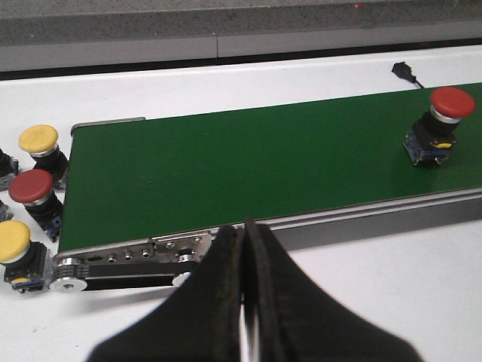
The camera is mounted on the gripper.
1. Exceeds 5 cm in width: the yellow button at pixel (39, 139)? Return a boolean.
False
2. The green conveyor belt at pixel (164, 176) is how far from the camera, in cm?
36.4 cm
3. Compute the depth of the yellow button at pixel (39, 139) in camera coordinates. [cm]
38.4 cm
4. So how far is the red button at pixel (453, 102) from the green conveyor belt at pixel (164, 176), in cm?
27.8 cm
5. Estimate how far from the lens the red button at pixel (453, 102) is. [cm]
33.9 cm
